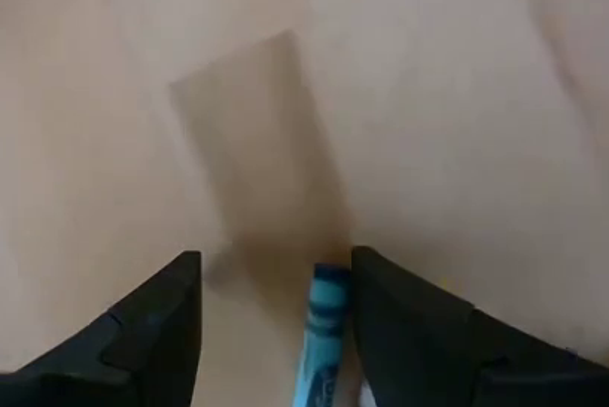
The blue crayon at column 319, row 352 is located 18 mm from the end effector's fingertips.
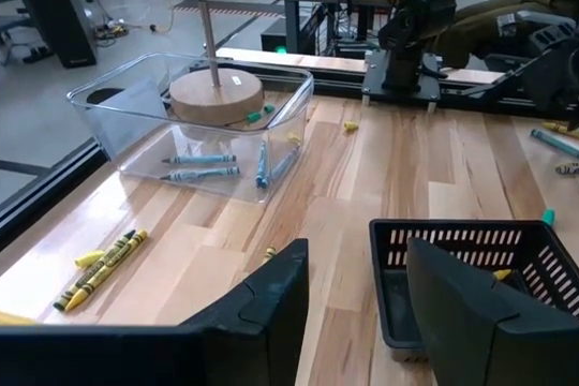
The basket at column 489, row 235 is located 236 mm from the end effector's fingertips.
